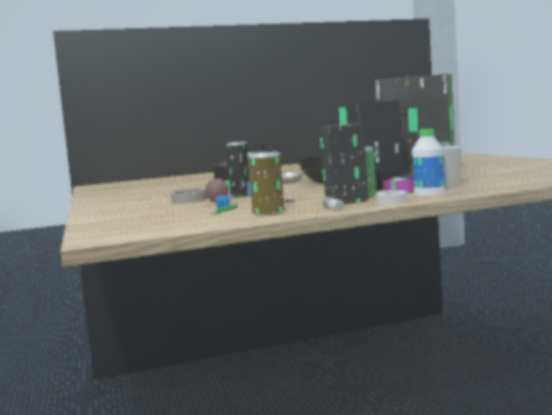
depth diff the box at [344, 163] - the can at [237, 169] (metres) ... -0.23
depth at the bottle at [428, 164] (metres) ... 1.33
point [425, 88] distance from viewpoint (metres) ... 1.59
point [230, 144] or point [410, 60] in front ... point [230, 144]
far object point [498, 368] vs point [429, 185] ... point [498, 368]
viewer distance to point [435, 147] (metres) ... 1.33
